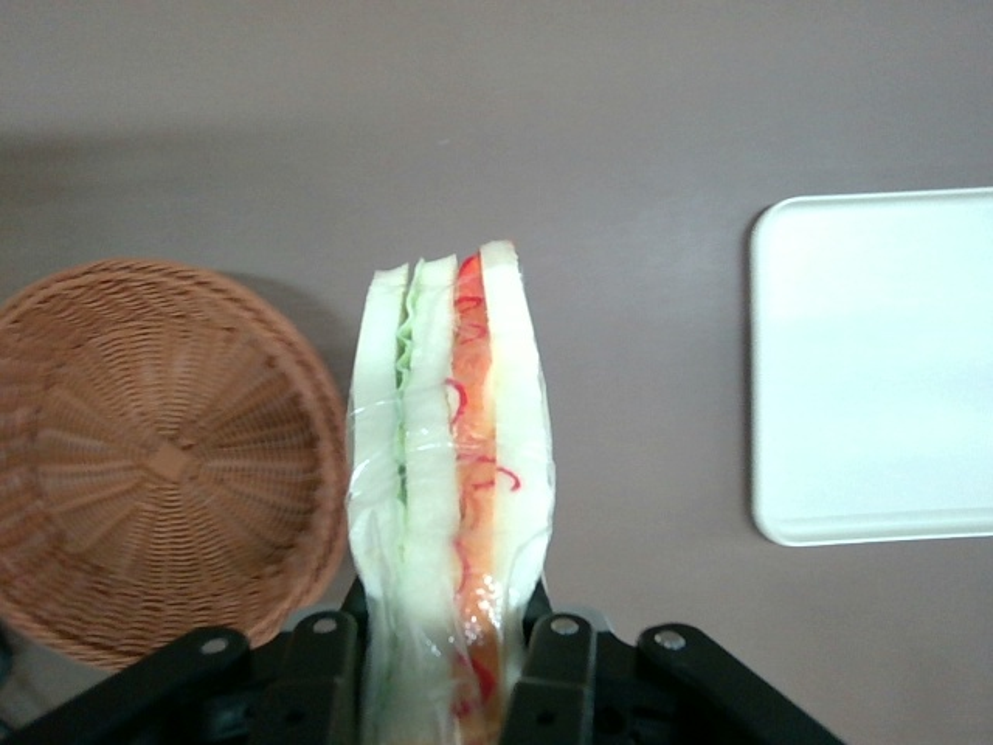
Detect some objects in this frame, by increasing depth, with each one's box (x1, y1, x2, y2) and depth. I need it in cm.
1. brown wicker basket: [0, 261, 348, 669], 45.0 cm
2. white tray: [751, 188, 993, 545], 45.4 cm

